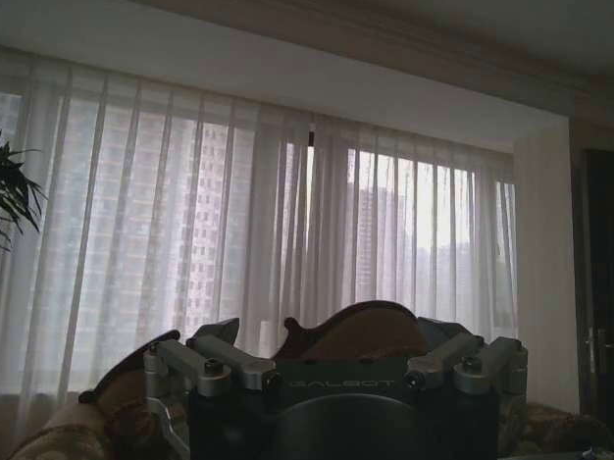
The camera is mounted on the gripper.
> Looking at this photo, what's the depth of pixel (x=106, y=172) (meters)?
about 2.25 m
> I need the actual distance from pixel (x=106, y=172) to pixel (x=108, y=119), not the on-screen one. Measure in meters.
about 0.32 m
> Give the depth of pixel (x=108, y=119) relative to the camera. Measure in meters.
about 2.29 m
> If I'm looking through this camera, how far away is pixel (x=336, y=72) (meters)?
about 2.00 m
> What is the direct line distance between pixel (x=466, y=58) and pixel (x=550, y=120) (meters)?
about 0.74 m
